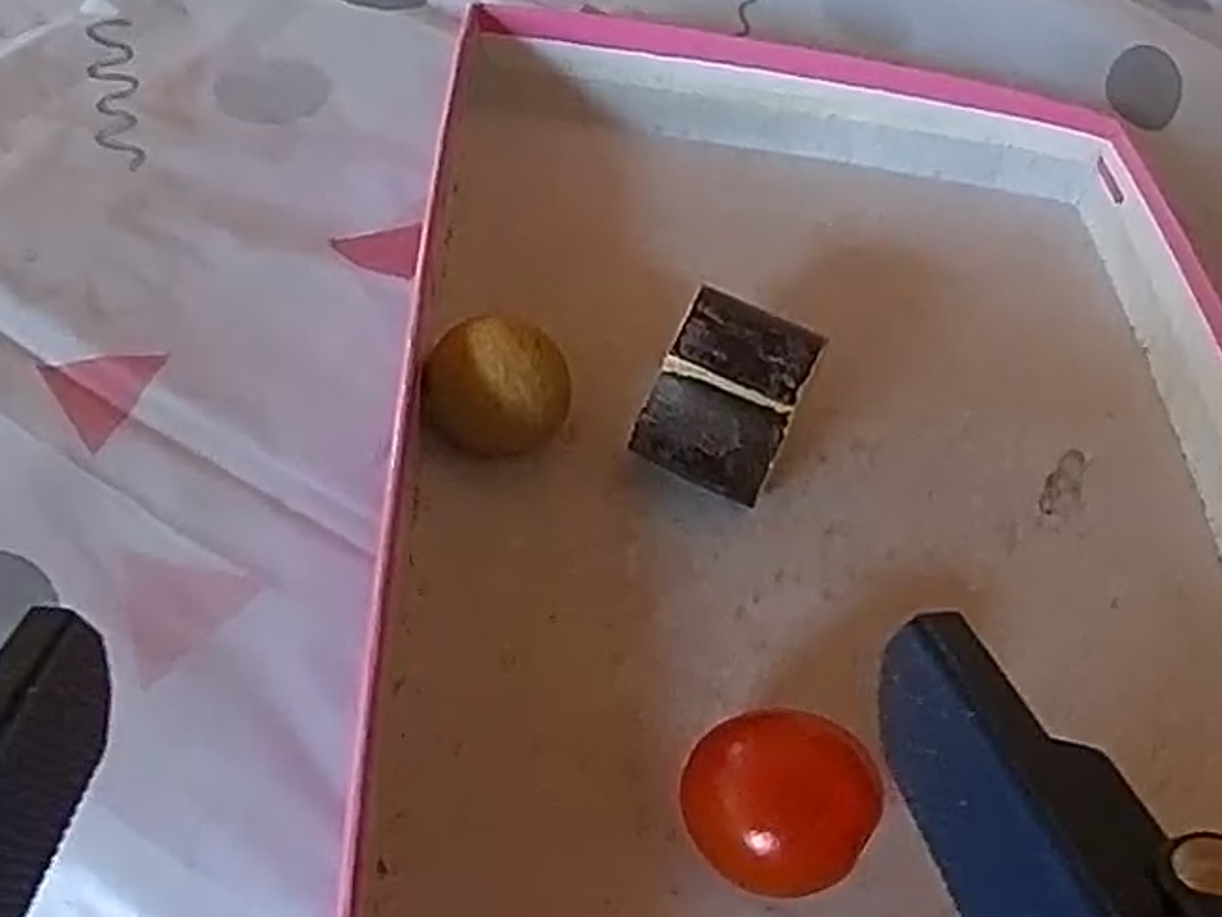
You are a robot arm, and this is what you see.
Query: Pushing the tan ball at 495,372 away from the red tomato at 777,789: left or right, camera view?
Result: left
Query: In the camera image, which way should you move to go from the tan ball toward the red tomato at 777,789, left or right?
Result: right
